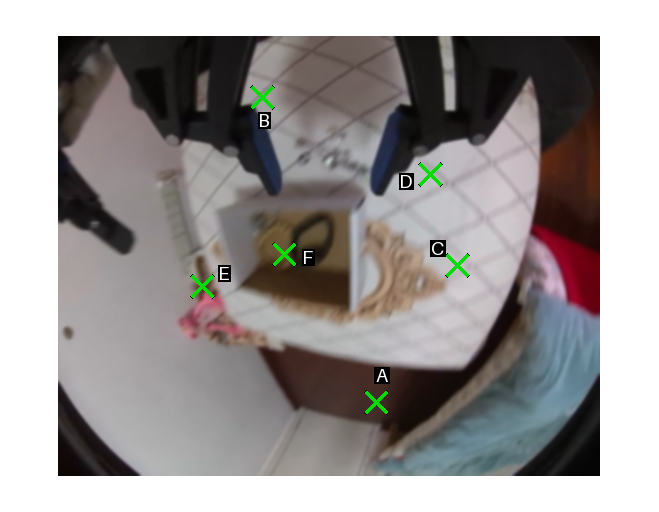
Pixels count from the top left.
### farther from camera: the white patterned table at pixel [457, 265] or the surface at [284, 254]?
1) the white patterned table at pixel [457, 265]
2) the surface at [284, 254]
2)

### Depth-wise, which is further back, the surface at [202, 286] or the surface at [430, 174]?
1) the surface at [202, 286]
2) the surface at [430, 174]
1)

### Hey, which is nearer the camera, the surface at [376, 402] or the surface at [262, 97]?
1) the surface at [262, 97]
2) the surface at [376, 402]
1)

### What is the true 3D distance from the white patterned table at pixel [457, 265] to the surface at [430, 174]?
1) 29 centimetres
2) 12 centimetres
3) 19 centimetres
2)

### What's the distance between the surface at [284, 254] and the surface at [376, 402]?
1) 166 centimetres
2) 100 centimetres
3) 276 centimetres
1)

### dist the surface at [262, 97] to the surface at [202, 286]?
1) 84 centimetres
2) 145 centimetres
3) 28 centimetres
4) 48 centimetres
1)

